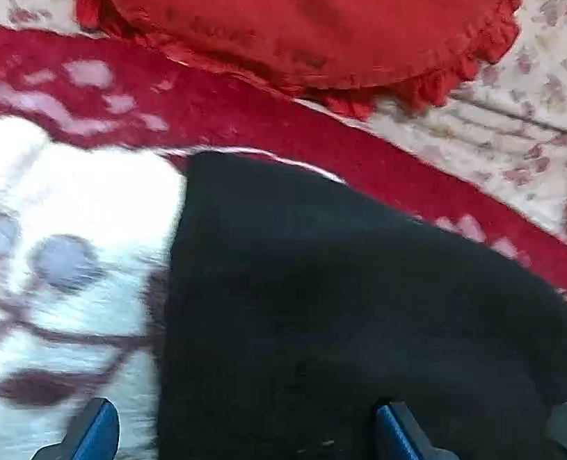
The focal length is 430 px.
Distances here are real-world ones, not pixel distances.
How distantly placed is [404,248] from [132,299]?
0.098 m

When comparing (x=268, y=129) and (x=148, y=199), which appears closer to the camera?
(x=148, y=199)

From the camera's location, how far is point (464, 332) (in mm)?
136

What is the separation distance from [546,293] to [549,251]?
0.219m

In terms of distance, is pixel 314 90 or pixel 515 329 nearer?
pixel 515 329

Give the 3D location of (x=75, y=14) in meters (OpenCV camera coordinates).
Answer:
(-0.184, -0.210, 0.331)

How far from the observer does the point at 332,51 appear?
1.097 feet

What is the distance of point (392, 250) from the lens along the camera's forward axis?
13.9 centimetres

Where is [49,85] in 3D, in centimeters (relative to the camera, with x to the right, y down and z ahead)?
(-12.2, -8.4, 19.8)

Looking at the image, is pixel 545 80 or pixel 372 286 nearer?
pixel 372 286

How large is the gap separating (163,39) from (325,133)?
0.546 ft

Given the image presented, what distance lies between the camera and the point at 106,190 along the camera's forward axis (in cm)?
17.5

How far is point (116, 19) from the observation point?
13.05 inches

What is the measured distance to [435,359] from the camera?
12.7 cm

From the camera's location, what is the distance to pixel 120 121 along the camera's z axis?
207 mm

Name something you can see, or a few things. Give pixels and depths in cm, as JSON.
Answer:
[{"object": "black pants", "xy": [321, 378], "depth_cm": 11.6}]

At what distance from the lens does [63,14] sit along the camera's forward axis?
35.1 centimetres

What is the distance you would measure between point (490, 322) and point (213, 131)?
6.64 inches
